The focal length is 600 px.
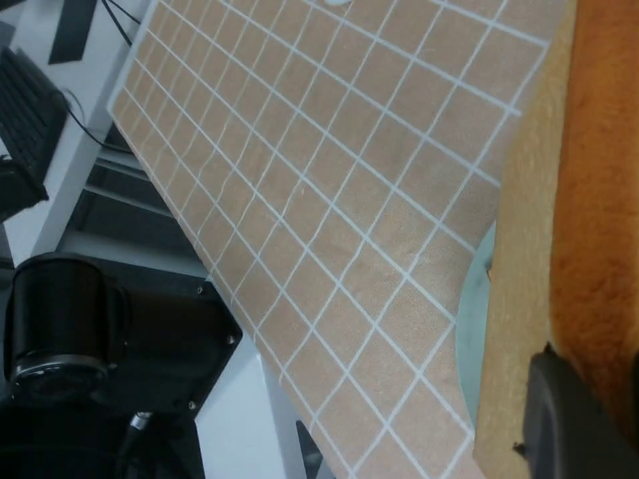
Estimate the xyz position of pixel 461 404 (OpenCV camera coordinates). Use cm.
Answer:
(7.9, 9.2, 33.1)

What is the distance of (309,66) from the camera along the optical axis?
0.519 m

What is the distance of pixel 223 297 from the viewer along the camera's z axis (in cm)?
53.7

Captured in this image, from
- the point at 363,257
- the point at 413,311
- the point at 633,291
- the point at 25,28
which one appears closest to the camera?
the point at 633,291

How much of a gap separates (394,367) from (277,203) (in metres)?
0.192

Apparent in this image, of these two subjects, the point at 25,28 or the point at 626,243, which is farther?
the point at 25,28

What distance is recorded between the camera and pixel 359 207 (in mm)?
431

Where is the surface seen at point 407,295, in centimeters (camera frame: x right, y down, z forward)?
(5.6, 3.6, 37.9)

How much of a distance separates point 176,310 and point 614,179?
44.7 cm

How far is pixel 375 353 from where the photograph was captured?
15.32 inches

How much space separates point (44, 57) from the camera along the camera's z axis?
1201 mm

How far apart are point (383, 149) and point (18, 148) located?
2.921 ft

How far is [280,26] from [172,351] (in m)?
0.310

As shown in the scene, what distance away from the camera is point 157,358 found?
1.577ft

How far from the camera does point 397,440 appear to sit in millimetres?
360

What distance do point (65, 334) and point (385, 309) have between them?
8.88 inches

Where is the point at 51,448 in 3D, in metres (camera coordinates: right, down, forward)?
(-0.230, 0.181, 0.534)

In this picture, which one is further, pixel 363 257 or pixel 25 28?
pixel 25 28

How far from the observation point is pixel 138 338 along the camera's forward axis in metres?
0.472

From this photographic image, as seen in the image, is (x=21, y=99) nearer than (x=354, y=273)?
No

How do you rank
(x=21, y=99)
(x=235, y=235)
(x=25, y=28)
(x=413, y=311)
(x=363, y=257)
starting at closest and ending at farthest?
(x=413, y=311)
(x=363, y=257)
(x=235, y=235)
(x=21, y=99)
(x=25, y=28)

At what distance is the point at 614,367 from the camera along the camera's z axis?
9.2 cm

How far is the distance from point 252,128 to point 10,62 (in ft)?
3.103
